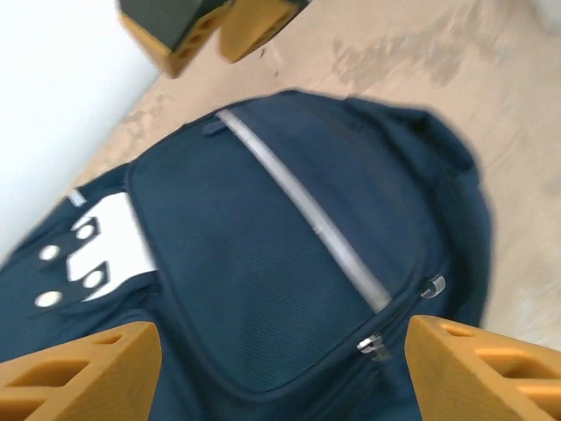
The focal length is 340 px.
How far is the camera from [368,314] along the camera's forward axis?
0.193 metres

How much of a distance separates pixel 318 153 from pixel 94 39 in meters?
0.515

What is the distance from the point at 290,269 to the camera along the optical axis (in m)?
0.206

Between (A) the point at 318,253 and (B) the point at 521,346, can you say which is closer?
(B) the point at 521,346

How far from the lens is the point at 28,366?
6.9 centimetres

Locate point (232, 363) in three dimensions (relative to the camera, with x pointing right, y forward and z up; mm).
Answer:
(-25, 190, -85)

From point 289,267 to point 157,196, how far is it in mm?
127

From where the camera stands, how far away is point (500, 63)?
1.080 ft

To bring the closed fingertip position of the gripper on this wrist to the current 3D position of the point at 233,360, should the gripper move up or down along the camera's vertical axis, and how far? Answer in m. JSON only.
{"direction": "down", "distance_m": 0.049}

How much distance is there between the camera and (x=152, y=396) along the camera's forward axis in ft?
0.296

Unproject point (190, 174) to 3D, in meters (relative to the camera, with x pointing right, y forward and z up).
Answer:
(-0.069, 0.271, 0.029)

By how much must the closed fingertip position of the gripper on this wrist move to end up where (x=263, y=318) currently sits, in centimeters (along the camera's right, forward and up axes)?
(-1.0, 10.4, -2.7)

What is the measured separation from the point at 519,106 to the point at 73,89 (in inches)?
24.13

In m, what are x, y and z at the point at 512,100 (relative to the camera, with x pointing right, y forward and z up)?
(0.207, 0.300, 0.097)

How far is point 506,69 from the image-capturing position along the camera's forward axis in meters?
0.322

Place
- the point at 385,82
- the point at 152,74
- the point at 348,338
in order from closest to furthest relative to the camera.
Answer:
the point at 348,338 < the point at 385,82 < the point at 152,74

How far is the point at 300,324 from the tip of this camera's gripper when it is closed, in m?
0.105

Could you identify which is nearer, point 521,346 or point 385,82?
point 521,346

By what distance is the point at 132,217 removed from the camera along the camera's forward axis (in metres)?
0.274

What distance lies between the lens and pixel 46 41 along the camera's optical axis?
1.665ft

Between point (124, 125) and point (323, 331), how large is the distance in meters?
0.493

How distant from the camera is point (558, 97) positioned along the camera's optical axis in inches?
11.21

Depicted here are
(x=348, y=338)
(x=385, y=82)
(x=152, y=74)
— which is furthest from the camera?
(x=152, y=74)

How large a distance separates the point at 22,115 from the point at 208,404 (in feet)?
1.737

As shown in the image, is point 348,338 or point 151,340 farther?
point 348,338

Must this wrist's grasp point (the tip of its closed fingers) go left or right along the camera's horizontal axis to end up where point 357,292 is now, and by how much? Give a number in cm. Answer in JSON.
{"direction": "right", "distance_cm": 4.4}

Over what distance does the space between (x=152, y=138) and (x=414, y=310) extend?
42.8 centimetres
